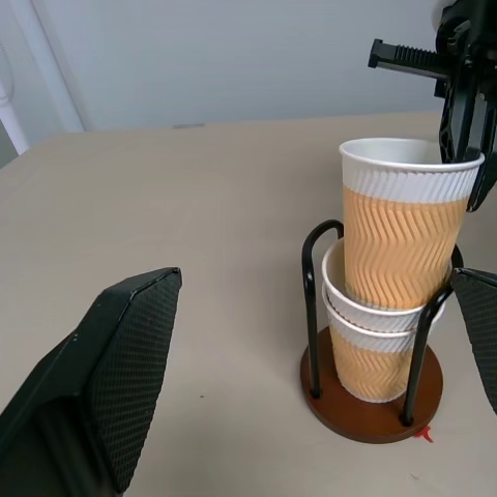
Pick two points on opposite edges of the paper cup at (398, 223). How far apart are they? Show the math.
True size ≈ 5.7 cm
Edge pixels: (344, 221), (460, 226)
Apparent size = √((460 − 344)² + (226 − 221)²) = 116 px
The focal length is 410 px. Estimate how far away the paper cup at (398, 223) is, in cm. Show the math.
Depth = focal length × true size / apparent size = 410 × 5.7 / 116 = 20.1 cm
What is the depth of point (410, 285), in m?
0.214
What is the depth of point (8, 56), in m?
0.846
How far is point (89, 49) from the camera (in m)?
0.820
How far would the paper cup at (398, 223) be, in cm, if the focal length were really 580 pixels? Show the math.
Depth = focal length × true size / apparent size = 580 × 5.7 / 116 = 28.5 cm
